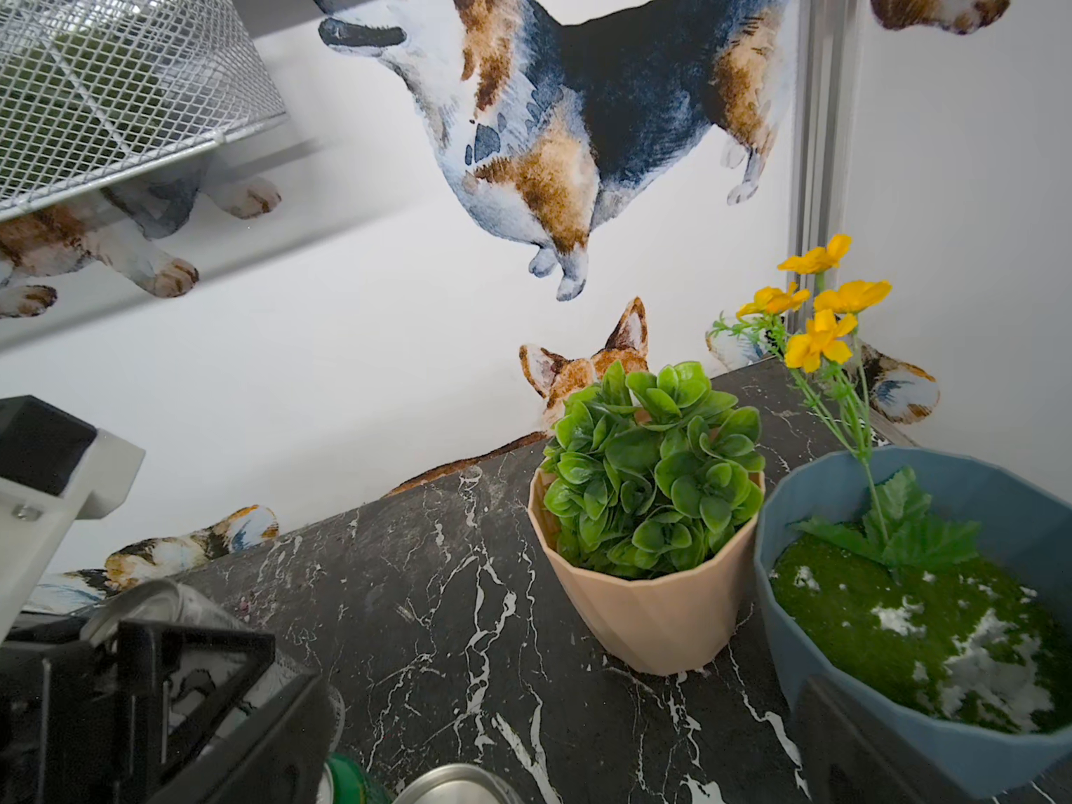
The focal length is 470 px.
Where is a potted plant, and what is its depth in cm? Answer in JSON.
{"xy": [646, 501], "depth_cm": 24.7}
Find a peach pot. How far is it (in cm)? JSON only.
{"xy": [664, 624], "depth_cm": 25.1}
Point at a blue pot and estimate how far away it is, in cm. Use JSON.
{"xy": [1039, 536], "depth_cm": 21.6}
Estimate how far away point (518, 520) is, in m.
0.456
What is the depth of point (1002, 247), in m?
0.326
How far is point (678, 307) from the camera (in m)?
0.519
